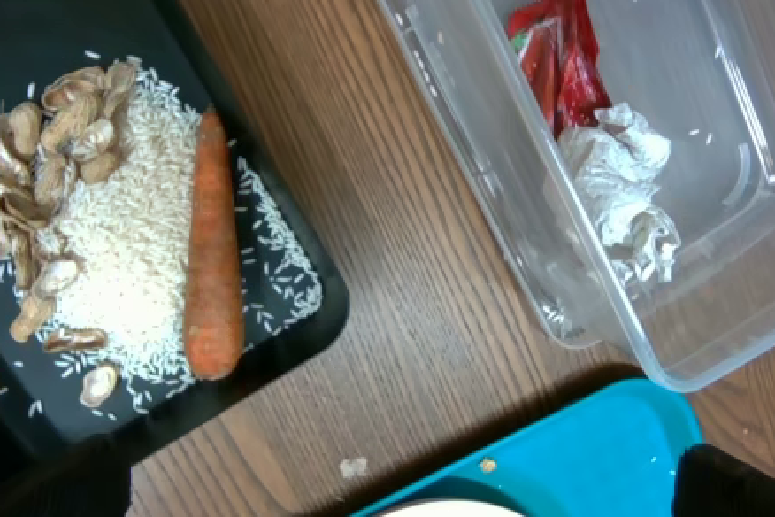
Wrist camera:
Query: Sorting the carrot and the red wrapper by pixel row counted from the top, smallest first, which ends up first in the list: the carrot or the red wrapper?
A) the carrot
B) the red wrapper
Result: B) the red wrapper
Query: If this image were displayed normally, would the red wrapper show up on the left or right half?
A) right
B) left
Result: A) right
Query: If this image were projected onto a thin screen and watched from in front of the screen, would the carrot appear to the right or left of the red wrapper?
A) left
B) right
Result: A) left
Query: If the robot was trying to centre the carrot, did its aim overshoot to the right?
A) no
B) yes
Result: B) yes
